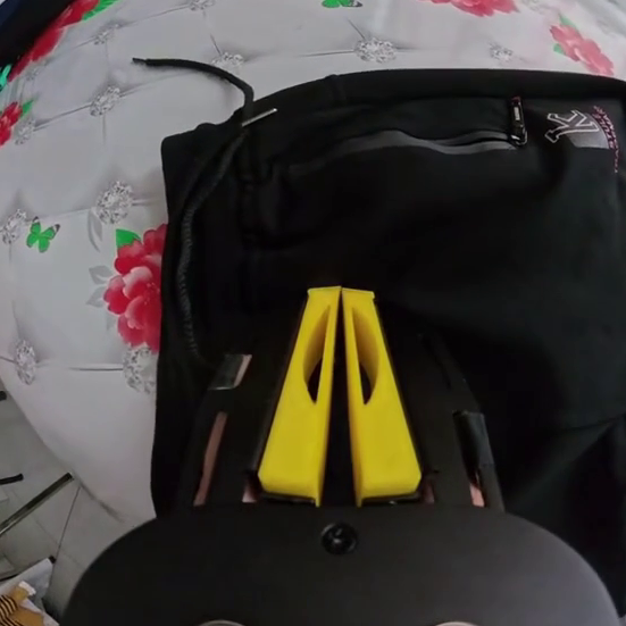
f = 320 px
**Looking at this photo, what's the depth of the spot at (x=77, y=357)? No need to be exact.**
about 18 cm

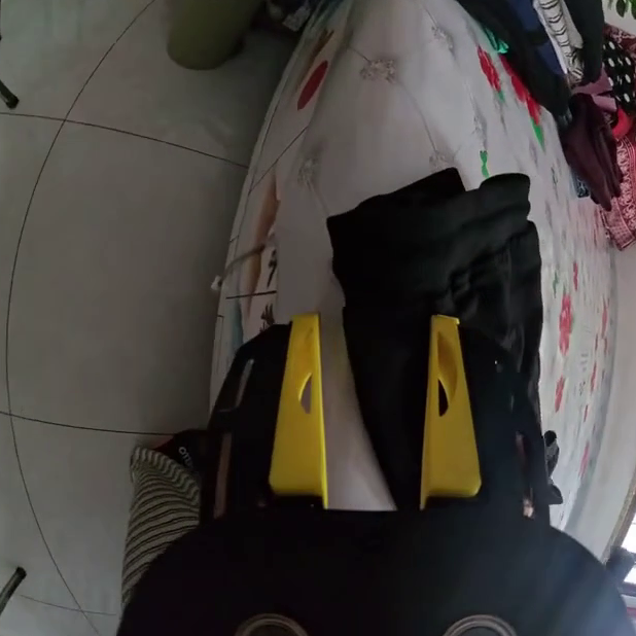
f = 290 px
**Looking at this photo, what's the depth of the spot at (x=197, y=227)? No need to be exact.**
about 85 cm

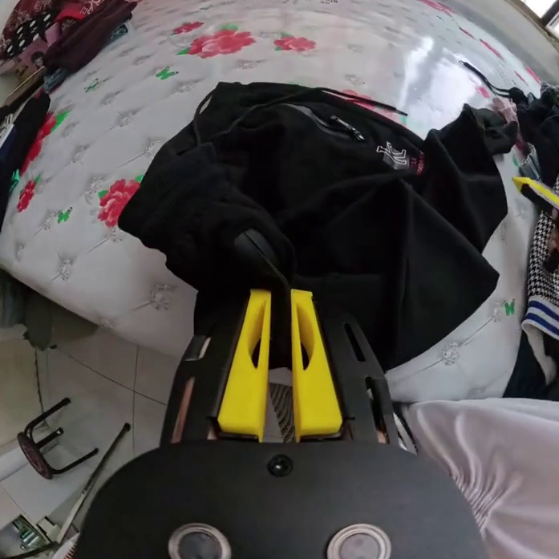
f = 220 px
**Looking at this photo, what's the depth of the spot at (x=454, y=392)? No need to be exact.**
about 23 cm

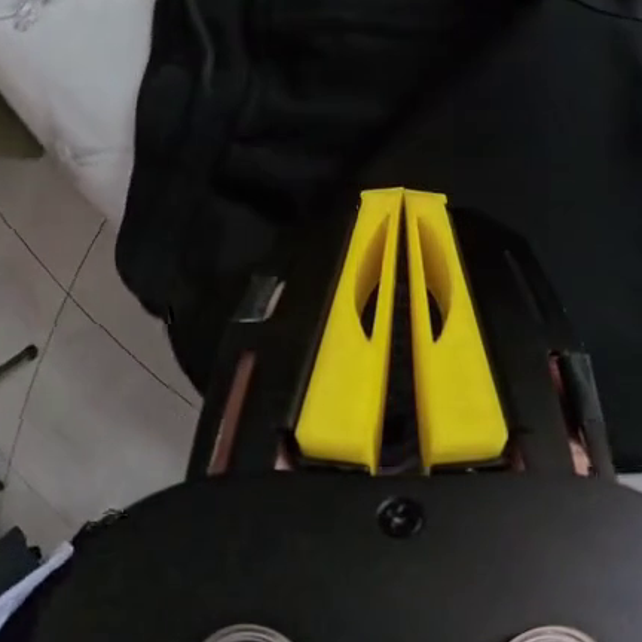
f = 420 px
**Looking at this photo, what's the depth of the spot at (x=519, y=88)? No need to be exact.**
about 16 cm

